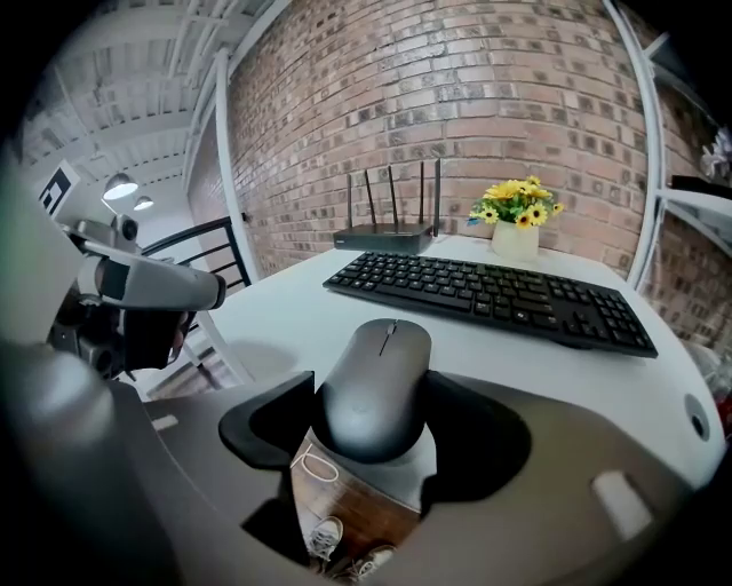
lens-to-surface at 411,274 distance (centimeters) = 22.7
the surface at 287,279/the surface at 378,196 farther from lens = surface at 378,196
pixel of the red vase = red vase not found
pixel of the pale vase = 510,238
